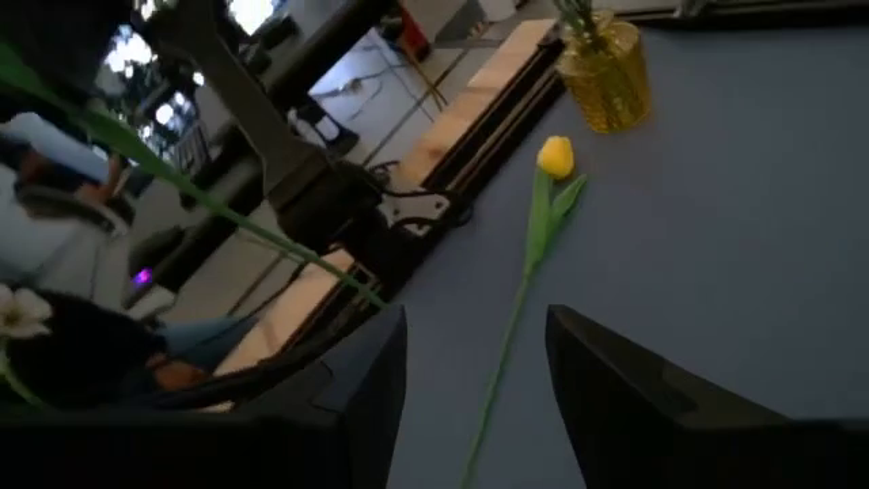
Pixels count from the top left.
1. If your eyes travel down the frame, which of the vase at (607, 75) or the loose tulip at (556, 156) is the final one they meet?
the loose tulip
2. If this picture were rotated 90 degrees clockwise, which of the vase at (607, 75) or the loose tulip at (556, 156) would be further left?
the loose tulip
